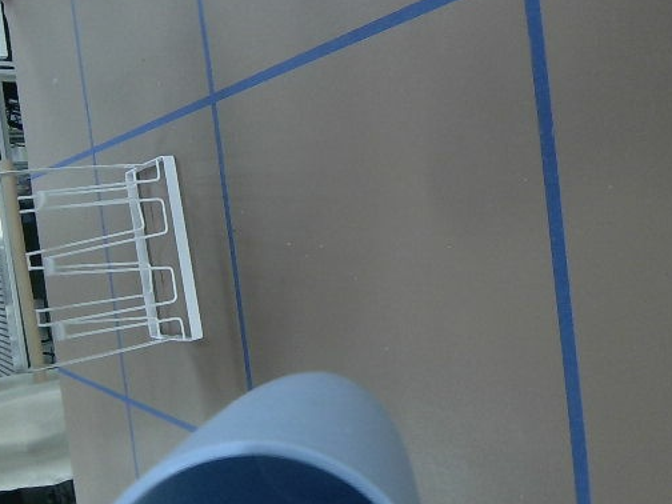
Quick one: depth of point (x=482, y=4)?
Its depth is about 380 millimetres.
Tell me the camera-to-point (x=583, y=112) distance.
Point (x=583, y=112) sits about 339 millimetres away.
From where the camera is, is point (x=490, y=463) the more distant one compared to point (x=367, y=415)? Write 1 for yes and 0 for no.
1
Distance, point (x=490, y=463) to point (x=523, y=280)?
My estimate is 138 millimetres.
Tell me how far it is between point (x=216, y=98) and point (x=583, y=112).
426 millimetres or so.
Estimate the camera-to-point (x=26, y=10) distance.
Roughly 1161 millimetres.
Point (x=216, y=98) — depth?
Somewhere near 659 millimetres.
